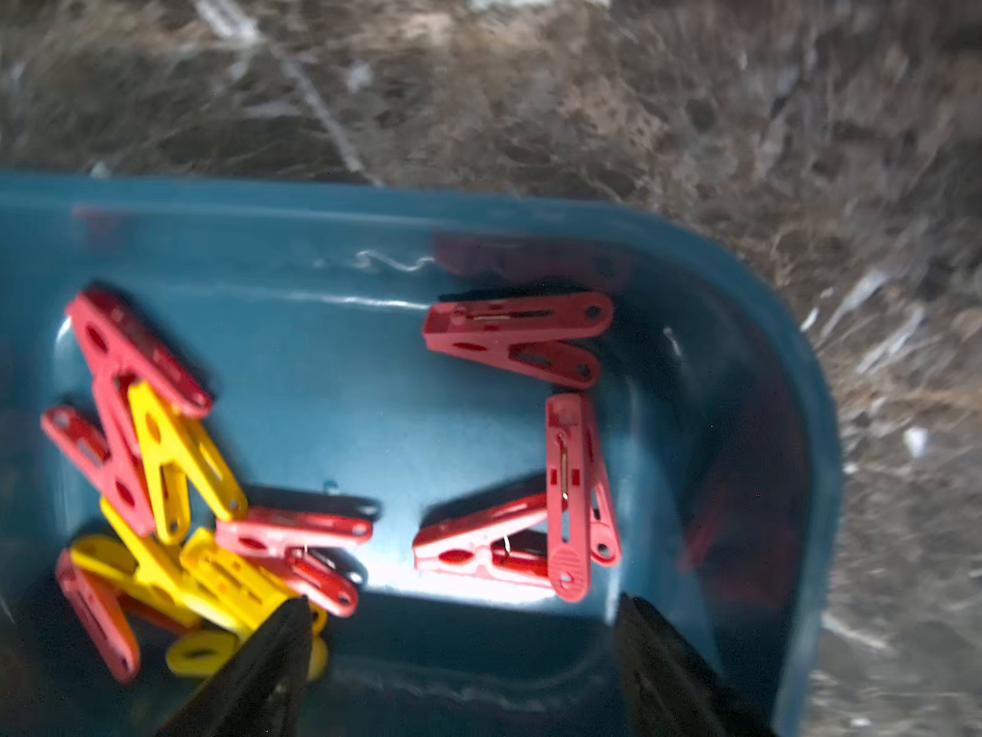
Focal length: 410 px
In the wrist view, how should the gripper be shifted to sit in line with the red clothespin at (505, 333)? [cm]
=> Just 1.2 cm right and 4.5 cm up.
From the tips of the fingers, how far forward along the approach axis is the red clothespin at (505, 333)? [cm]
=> Roughly 5.0 cm.
